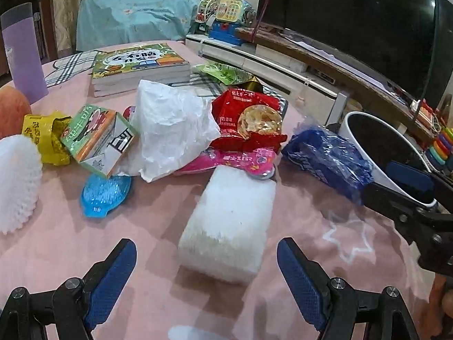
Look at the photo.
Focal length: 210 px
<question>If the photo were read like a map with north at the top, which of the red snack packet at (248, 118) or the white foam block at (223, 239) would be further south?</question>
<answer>the white foam block</answer>
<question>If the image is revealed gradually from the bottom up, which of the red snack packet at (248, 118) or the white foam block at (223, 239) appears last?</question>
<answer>the red snack packet</answer>
